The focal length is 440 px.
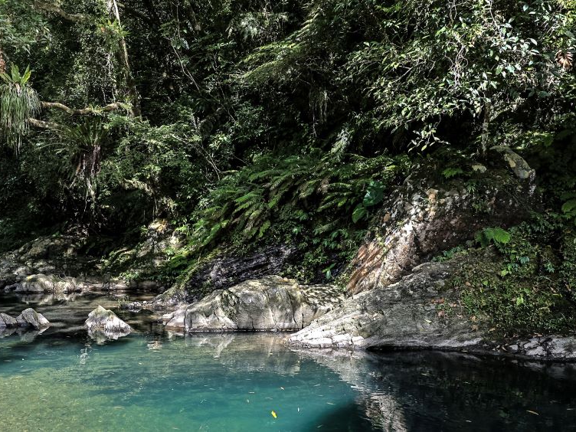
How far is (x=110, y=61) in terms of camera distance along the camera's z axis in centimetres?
1155

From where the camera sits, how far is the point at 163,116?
44.7ft

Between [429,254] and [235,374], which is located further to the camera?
[429,254]

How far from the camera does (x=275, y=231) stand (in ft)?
30.9

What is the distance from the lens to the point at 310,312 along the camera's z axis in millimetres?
7161

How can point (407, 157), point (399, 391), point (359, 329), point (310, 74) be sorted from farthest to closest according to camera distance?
point (310, 74) > point (407, 157) > point (359, 329) > point (399, 391)

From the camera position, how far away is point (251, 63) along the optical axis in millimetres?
11678

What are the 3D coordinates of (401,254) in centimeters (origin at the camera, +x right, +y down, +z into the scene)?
(178, 61, 711)

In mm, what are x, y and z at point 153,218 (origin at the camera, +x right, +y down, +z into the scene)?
(-4065, 82, 12992)

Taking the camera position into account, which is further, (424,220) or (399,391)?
(424,220)

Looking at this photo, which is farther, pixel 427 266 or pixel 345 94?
pixel 345 94

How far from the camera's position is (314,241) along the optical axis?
878 cm

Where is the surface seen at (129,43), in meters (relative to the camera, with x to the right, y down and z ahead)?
(-4.97, -5.40, 13.39)

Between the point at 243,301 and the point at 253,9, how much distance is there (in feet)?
29.7

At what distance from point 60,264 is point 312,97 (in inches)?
340

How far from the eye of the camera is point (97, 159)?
11.4 metres

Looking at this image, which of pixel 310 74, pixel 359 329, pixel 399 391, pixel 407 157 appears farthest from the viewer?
pixel 310 74

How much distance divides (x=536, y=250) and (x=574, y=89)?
3185 millimetres

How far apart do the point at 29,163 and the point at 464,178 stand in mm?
12276

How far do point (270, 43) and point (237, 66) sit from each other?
1272 mm

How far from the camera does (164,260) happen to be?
37.7 feet

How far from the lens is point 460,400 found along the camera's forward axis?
441 cm

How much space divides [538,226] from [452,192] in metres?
1.28
